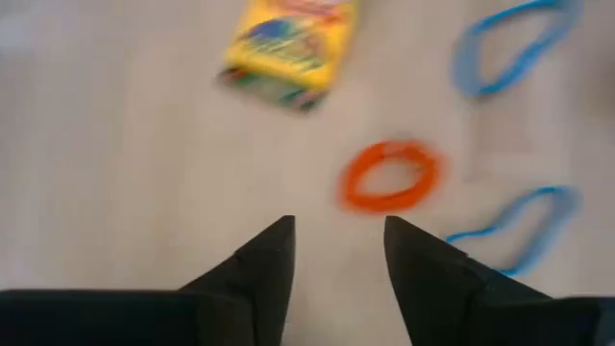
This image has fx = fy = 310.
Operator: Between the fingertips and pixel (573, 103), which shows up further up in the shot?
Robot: Pixel (573, 103)
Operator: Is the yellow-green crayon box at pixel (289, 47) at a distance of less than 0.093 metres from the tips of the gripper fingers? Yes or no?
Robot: No
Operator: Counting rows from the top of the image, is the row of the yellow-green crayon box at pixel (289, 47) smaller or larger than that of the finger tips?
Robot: Smaller
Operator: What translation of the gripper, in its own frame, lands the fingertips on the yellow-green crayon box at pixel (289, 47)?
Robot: 0.024 metres left, 0.065 metres up and 0.119 metres forward
